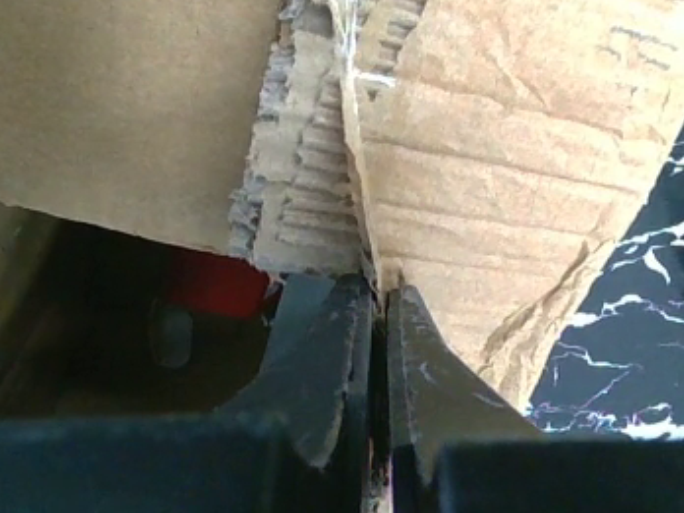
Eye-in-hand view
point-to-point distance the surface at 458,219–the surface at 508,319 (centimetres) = 2.9
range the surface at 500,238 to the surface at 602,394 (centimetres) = 29.5
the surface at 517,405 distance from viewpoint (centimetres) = 17.4
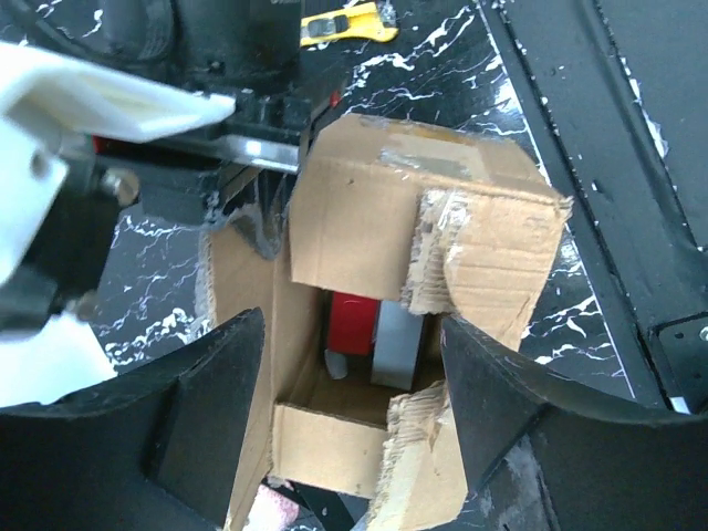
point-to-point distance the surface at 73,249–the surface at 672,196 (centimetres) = 40.9
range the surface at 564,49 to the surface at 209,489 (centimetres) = 38.8
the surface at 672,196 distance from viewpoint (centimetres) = 34.3
